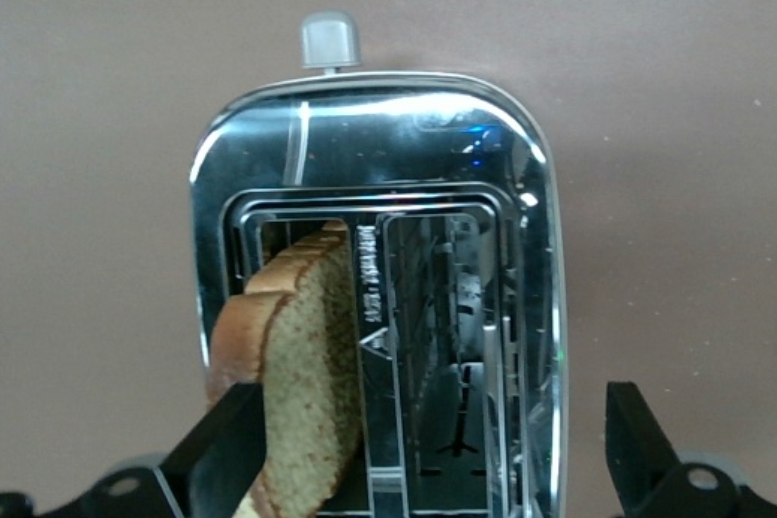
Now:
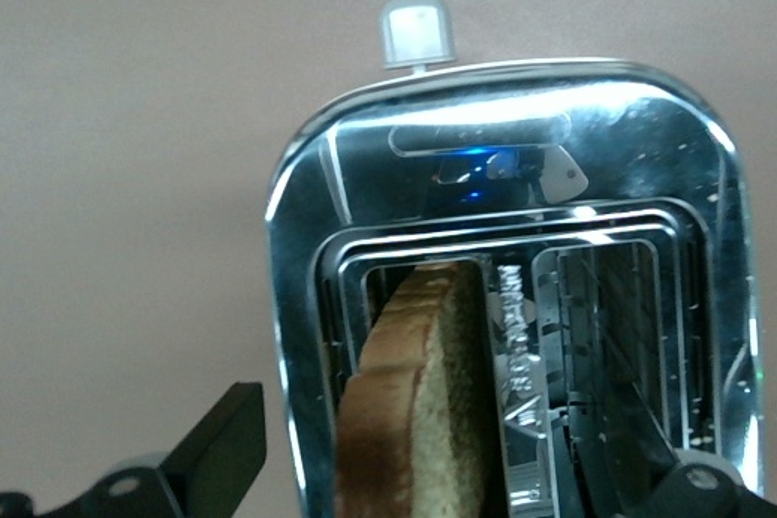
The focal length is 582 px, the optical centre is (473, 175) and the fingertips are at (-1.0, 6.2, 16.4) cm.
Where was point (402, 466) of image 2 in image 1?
[255, 356]
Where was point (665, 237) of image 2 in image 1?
[483, 212]
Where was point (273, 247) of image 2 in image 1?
[193, 201]
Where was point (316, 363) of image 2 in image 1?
[221, 289]
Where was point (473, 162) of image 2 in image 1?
[340, 147]
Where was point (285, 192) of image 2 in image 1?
[204, 160]
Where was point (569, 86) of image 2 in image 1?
[413, 94]
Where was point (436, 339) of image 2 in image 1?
[314, 279]
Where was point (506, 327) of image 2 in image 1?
[362, 271]
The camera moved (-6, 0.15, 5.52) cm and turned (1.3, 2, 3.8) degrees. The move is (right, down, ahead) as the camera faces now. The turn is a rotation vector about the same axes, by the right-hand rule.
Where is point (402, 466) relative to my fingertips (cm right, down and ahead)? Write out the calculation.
In image 1: (255, 356)
Lens distortion: small
Corrected for the turn = (255, 356) rotated by (-1.3, -2, -3.8) degrees = (243, 388)
Shift in x = 243 − 402 = -159 px
Pixels from centre = 243 − 473 = -230 px
Depth = (focal length × move right − pixels from centre × move ahead) ÷ shift = (582 × (-6) − (-230) × 5.52) ÷ (-159) = (-3492 − (-1269.6)) ÷ (-159) = -2222.4 ÷ (-159) = 14.0 cm
Right of the camera = (x − centre x) × depth ÷ focal length = (402 − 473) × 14.0 ÷ 582 = -1.7 cm
Down from the camera = (y − centre y) × depth ÷ focal length = (466 − 175) × 14.0 ÷ 582 = 7.0 cm
From the fingertips = (right, down, depth) − fingertips = (-1.7, 7.0, 14.0) − (-1.0, 6.2, 16.4) = (-0.7, 0.8, -2.4) cm
Between the fingers? yes
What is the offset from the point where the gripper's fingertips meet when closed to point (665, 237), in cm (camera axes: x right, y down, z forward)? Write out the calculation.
In image 1: (483, 212)
Lens distortion: small
Corrected for the turn = (483, 212) rotated by (-1.3, -2, -3.8) degrees = (466, 225)
Shift in x = 466 − 665 = -199 px
Pixels from centre = 466 − 473 = -7 px
Depth = (focal length × move right − pixels from centre × move ahead) ÷ shift = (582 × (-6) − (-7) × 5.52) ÷ (-199) = (-3492 − (-38.64)) ÷ (-199) = -3453.36 ÷ (-199) = 17.4 cm
Right of the camera = (x − centre x) × depth ÷ focal length = (665 − 473) × 17.4 ÷ 582 = 5.7 cm
Down from the camera = (y − centre y) × depth ÷ focal length = (237 − 175) × 17.4 ÷ 582 = 1.9 cm
From the fingertips = (right, down, depth) − fingertips = (5.7, 1.9, 17.4) − (-1.0, 6.2, 16.4) = (6.7, -4.3, 1.0) cm
Between the fingers? no
